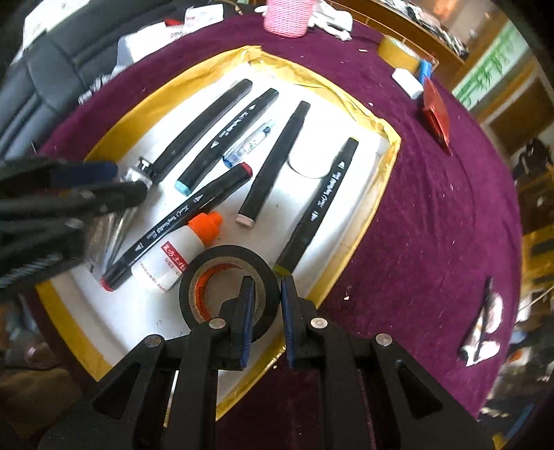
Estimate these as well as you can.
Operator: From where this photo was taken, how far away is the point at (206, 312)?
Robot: 13cm
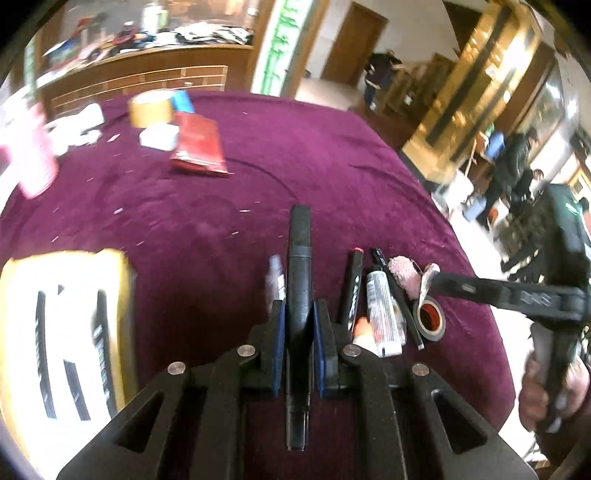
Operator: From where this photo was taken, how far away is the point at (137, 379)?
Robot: 13cm
